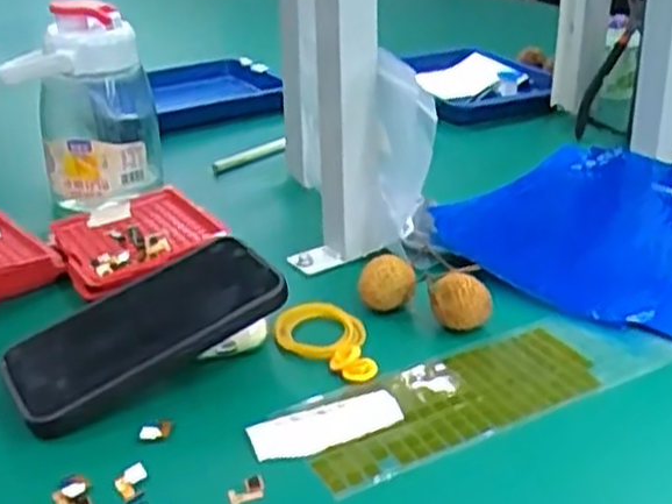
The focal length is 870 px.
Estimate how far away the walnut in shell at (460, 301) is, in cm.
54.2
